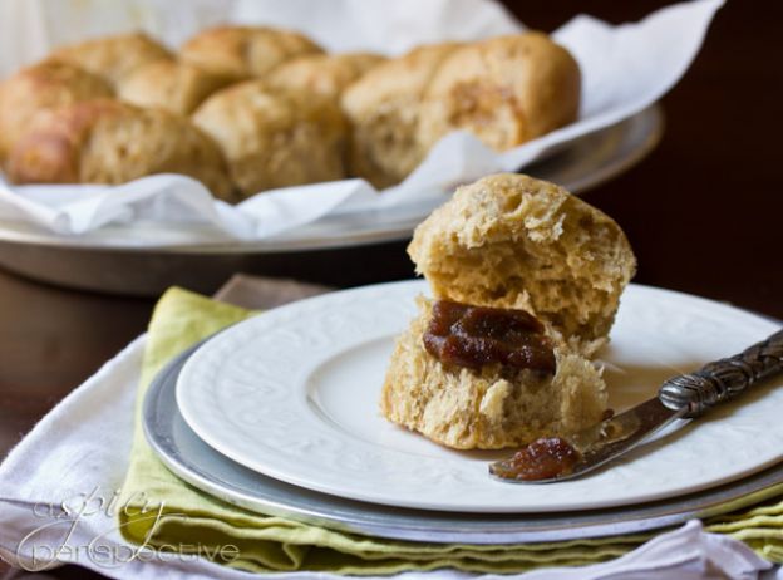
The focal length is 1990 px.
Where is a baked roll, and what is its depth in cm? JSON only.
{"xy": [508, 315], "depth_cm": 57.9}
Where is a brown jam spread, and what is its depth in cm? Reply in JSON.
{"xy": [487, 338], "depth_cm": 57.0}
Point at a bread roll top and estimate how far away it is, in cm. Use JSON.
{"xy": [528, 256], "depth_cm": 61.5}
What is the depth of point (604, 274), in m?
0.597
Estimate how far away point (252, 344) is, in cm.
62.2
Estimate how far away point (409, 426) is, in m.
0.567
